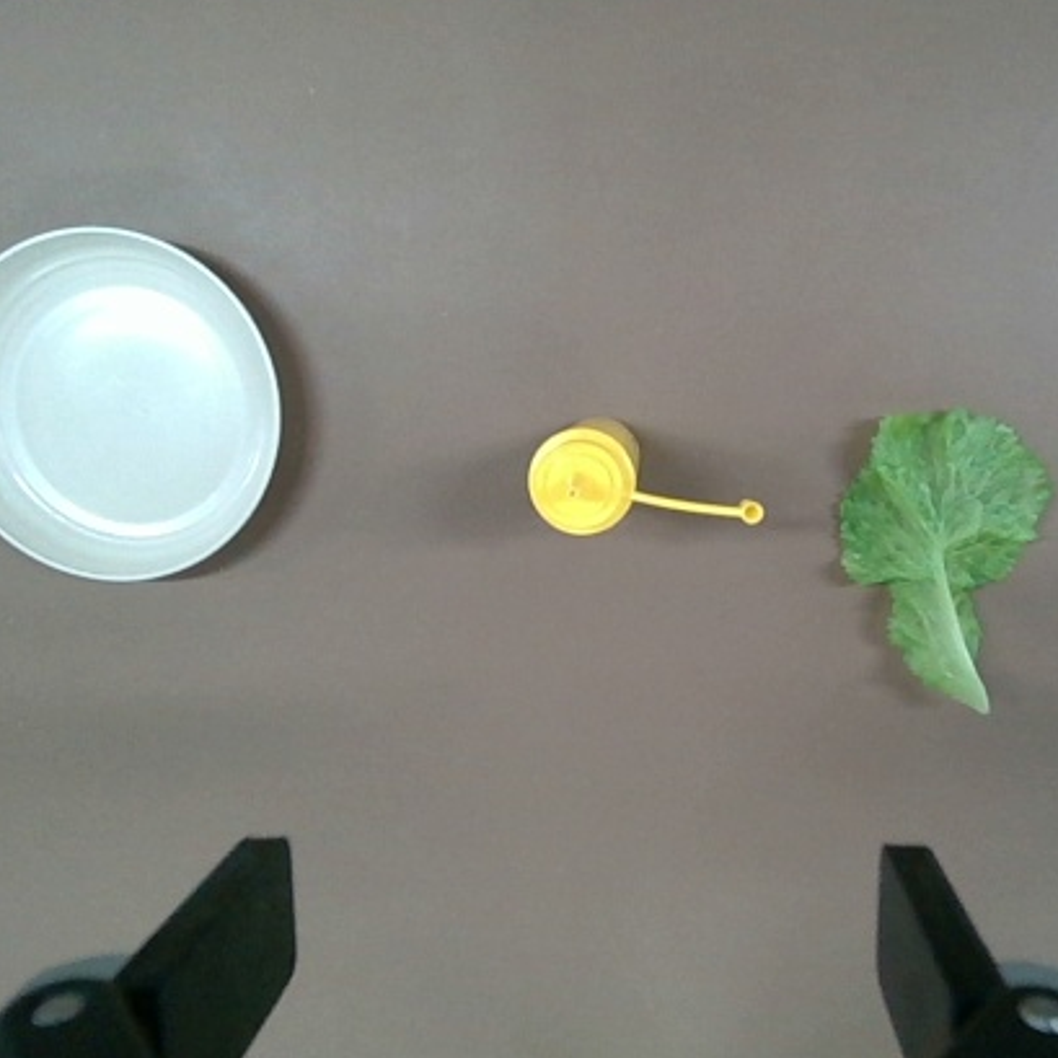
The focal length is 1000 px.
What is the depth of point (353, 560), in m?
0.596
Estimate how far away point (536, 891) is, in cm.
62.6
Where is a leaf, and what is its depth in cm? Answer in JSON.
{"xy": [945, 505], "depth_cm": 56.5}
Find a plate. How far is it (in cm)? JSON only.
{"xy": [104, 394], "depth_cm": 57.6}
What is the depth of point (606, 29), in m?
0.550
